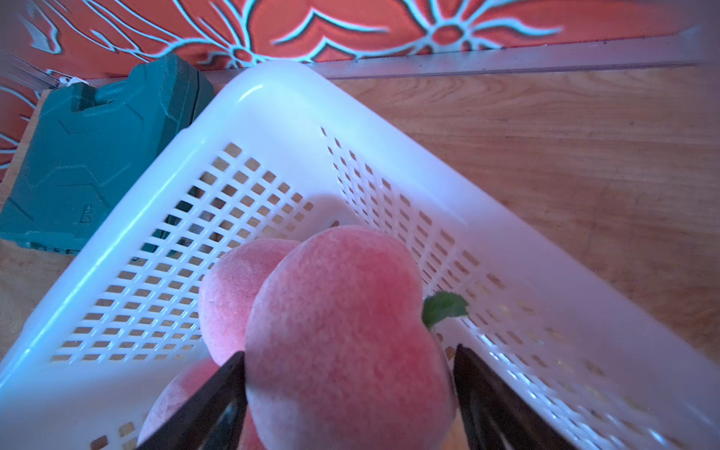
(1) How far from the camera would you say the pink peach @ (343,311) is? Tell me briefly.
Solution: That's 2.8 inches.
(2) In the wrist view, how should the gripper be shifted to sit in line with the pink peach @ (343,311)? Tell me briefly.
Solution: Move 0.1 inches left and 1.4 inches up to align with the pink peach @ (343,311).
